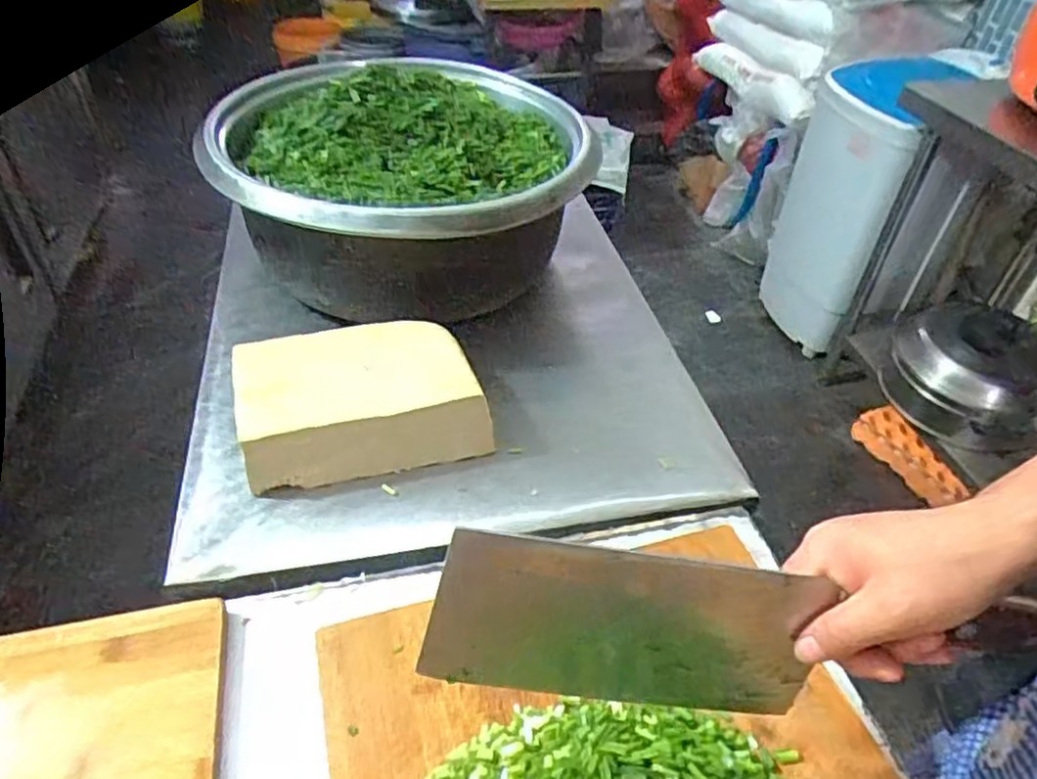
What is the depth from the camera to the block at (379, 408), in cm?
62.8
